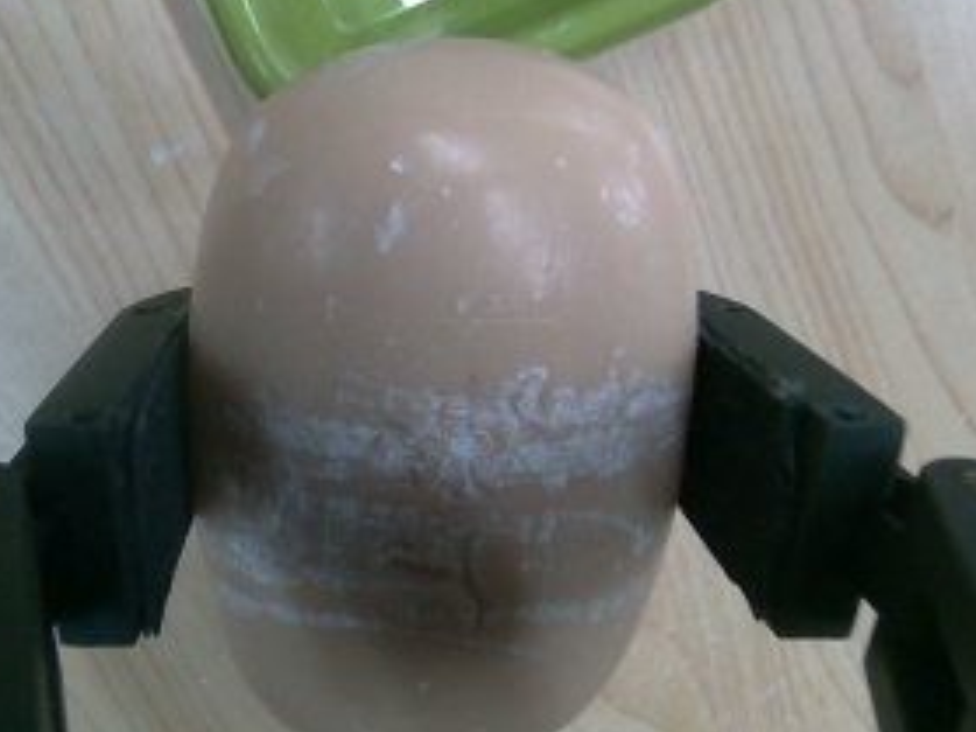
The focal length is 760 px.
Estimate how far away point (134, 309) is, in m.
0.087
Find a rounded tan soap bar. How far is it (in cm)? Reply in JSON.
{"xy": [442, 344], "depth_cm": 6.6}
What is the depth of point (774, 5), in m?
0.153
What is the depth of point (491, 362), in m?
0.066
